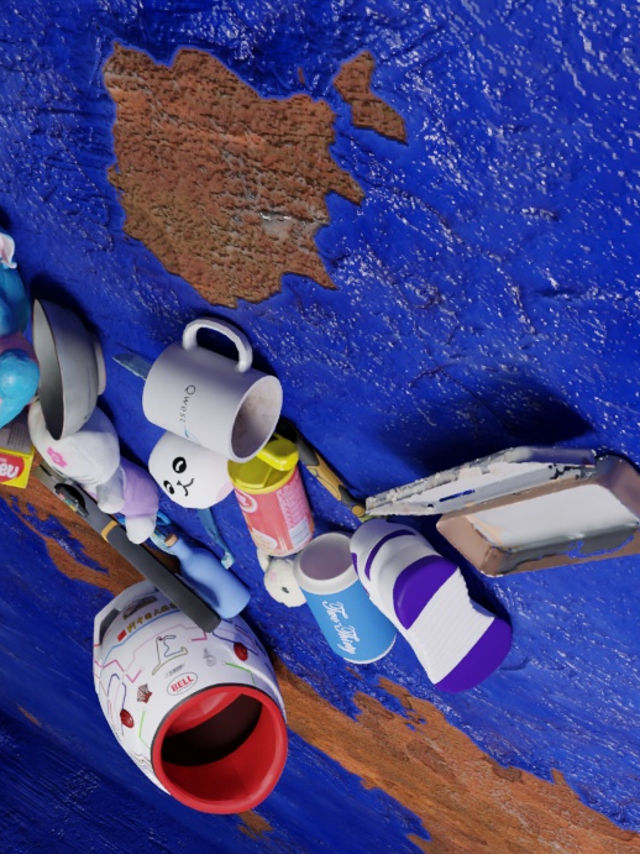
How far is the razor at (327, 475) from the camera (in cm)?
107.6
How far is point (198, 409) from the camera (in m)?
1.086
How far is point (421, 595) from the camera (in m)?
1.032
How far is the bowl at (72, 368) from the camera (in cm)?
116.4
